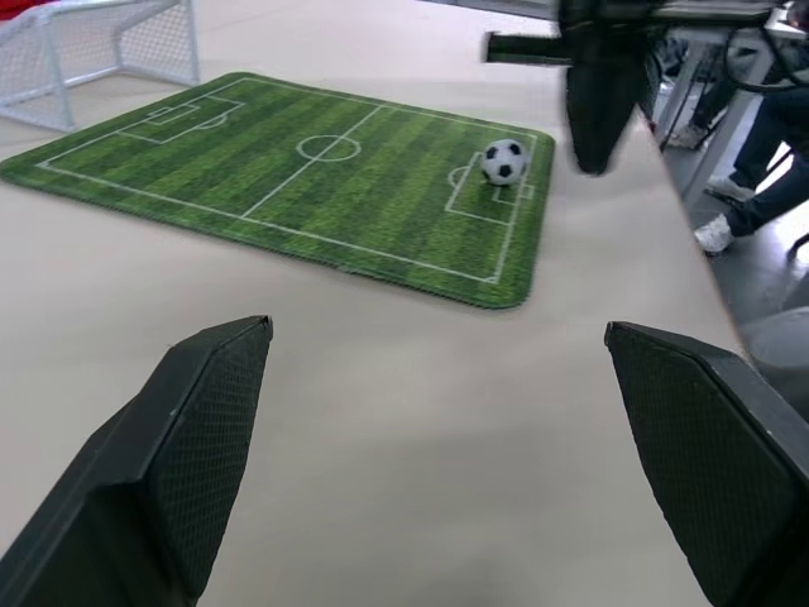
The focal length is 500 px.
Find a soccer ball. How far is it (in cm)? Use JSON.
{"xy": [503, 163], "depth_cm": 23.7}
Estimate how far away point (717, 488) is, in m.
0.07
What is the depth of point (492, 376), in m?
0.15
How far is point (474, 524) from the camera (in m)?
0.11
